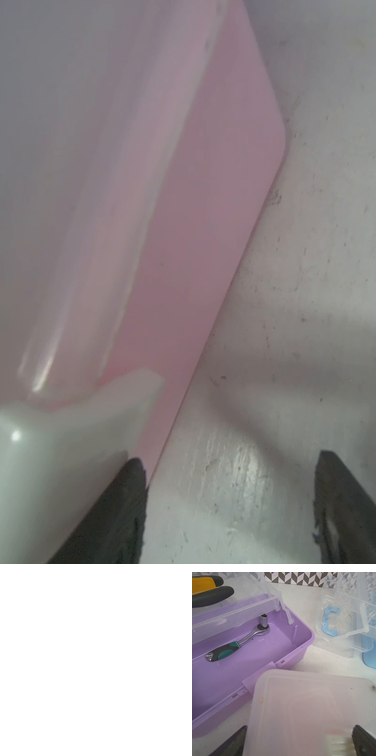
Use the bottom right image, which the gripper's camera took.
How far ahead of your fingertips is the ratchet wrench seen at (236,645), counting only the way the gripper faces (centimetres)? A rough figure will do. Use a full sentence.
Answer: Along the tool axis, the ratchet wrench seen at (236,645) sits beyond the tool tip by 17 centimetres.
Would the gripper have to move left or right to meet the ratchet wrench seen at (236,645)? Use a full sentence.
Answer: Aligning the TCP with the ratchet wrench seen at (236,645) requires a shift to the left.
